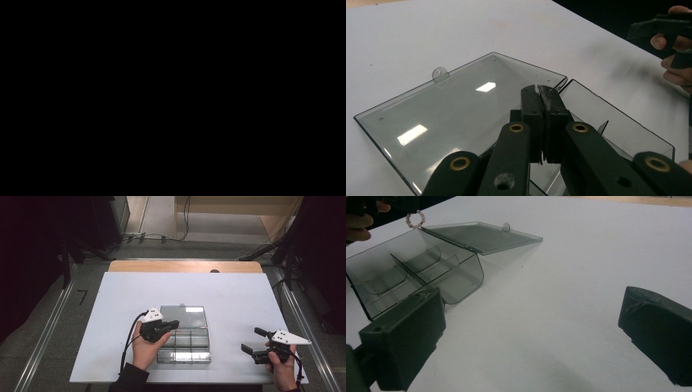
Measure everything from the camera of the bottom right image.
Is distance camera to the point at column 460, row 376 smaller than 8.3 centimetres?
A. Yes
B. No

B

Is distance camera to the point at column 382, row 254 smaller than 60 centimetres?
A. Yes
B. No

A

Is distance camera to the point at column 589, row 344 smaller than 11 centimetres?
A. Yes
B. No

B

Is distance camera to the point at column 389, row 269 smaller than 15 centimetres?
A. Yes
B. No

B

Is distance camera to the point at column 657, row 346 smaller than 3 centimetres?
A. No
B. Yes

A

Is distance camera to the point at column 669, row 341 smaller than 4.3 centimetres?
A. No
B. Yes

A

